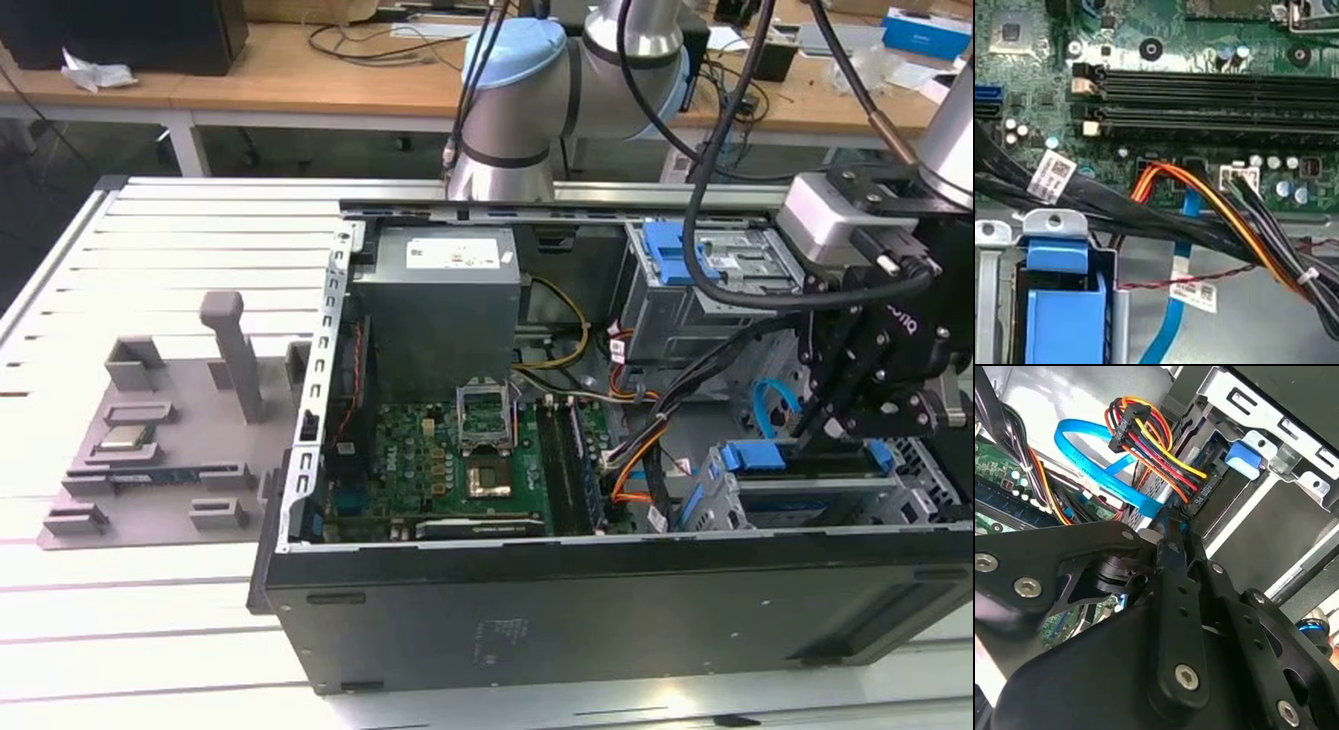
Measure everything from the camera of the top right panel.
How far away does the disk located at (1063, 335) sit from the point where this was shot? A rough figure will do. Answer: 0.16 m.
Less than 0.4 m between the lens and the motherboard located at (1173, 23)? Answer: Yes.
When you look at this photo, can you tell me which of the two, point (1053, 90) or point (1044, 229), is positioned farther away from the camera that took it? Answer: Point (1053, 90).
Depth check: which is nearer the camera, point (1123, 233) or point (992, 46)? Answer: Point (1123, 233).
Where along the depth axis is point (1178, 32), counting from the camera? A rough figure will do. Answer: 0.32 m.
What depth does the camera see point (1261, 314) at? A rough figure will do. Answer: 0.33 m.
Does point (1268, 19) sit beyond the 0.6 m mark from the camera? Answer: No.
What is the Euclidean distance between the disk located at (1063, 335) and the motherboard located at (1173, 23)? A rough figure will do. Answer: 0.20 m.
